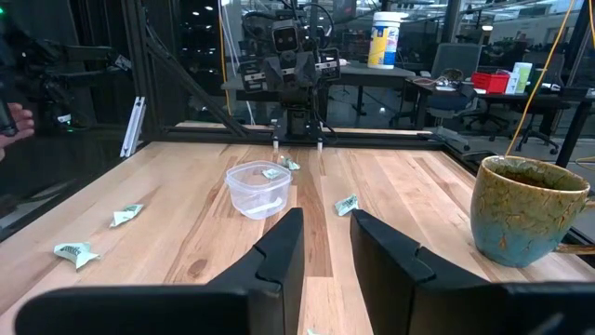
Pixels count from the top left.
Between saying the mug is on the photo's right and saying it is on the photo's left, which is accurate, the second or the first?
=> The first.
Is more or less of the mug found on the photo's left half than on its right half?
=> Less.
